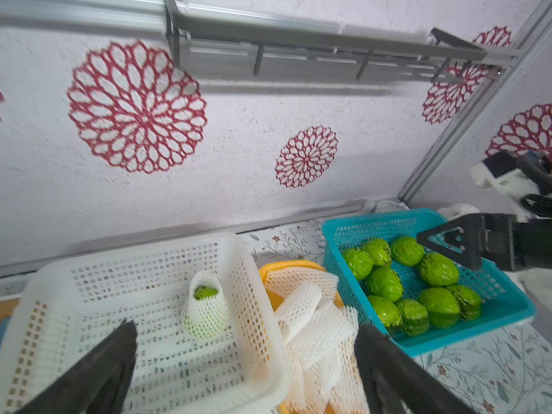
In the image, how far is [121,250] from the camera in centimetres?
36.8

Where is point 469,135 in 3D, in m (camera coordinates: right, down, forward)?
(0.515, -0.183, 0.691)

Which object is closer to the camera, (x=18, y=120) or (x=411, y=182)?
(x=18, y=120)

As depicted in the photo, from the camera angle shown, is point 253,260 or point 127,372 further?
point 253,260

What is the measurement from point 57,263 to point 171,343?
22.2cm

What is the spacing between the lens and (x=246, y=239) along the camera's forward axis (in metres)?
0.570

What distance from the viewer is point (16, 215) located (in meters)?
0.367

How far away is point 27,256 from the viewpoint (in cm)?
42.7

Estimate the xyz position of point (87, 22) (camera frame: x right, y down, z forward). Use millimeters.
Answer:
(-219, -202, 243)

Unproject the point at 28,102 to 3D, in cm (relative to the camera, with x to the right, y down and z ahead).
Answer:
(-34.0, -13.5, 27.8)

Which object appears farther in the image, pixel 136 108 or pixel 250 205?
pixel 250 205

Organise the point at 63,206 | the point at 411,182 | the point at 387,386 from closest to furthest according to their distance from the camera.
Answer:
the point at 387,386 < the point at 63,206 < the point at 411,182

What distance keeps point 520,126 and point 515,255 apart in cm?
43.4

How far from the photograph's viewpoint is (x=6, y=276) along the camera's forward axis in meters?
0.406

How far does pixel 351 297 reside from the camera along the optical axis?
48.1cm

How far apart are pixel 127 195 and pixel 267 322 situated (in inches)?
13.70

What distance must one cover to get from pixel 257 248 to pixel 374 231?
0.292m

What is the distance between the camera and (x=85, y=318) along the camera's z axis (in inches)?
14.70

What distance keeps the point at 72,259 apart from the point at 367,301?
49.1cm

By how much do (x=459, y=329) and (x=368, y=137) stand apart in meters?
0.409

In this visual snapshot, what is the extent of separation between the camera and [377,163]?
2.265 ft

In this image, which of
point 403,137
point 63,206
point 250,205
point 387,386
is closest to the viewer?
point 387,386

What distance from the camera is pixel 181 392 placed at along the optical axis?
0.347 m
